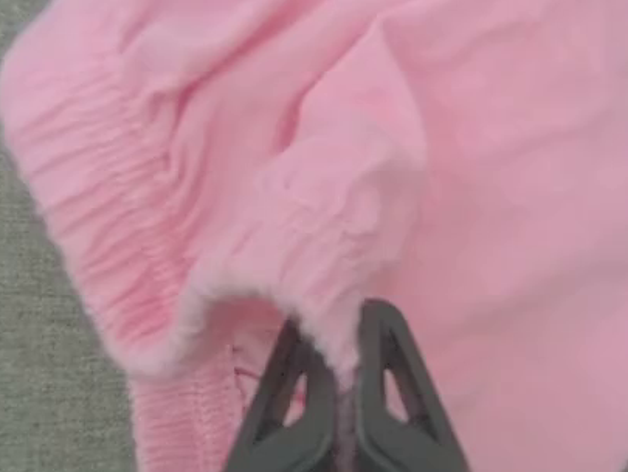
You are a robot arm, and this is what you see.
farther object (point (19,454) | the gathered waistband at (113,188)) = point (19,454)
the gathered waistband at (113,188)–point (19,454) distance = 0.054 m
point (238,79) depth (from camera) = 0.123 m
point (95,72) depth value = 0.120 m
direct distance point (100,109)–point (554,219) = 0.084 m
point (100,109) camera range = 0.118 m
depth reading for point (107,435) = 0.144 m
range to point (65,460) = 0.141 m
